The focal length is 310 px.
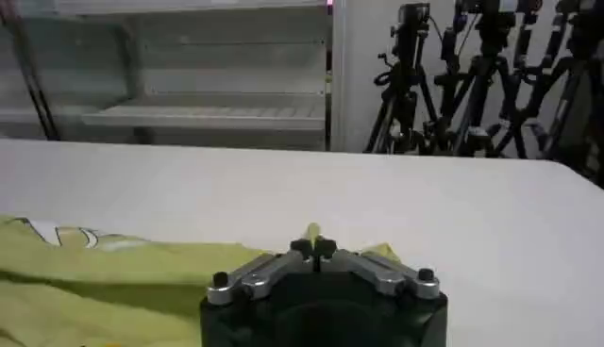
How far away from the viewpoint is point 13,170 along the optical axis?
533 mm

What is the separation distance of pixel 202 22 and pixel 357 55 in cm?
66.7

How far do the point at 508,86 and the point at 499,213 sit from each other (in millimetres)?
901

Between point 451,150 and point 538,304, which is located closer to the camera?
point 538,304

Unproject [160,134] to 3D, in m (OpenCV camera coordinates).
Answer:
(-0.696, -0.217, 1.497)

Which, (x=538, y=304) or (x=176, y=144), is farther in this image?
(x=176, y=144)

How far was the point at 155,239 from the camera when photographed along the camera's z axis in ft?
1.127

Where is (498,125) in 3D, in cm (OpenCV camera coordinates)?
(71.7, -19.9, 115.1)

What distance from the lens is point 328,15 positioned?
2.574 feet

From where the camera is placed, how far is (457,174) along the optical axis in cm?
47.8

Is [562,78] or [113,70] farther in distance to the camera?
[113,70]

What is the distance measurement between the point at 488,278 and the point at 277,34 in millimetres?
1216

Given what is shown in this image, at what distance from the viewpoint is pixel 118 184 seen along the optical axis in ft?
1.554

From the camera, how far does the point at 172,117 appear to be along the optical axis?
42.84 inches

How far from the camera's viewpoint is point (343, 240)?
1.106 feet

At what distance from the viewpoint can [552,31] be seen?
108.5cm

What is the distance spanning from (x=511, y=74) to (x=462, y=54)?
0.230m

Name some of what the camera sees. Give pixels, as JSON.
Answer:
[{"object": "cloth", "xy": [313, 230]}]
